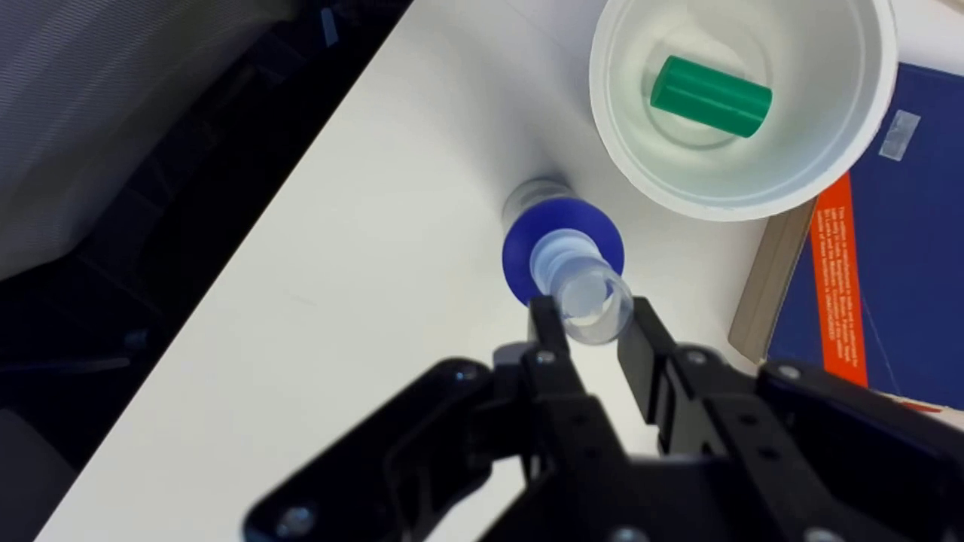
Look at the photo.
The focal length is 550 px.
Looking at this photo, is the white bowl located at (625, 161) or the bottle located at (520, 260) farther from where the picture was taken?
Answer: The white bowl is more distant.
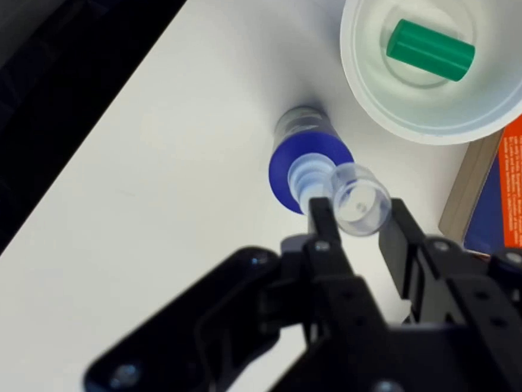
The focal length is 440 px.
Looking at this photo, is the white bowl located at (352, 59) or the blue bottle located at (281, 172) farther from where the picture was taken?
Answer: The white bowl is more distant.
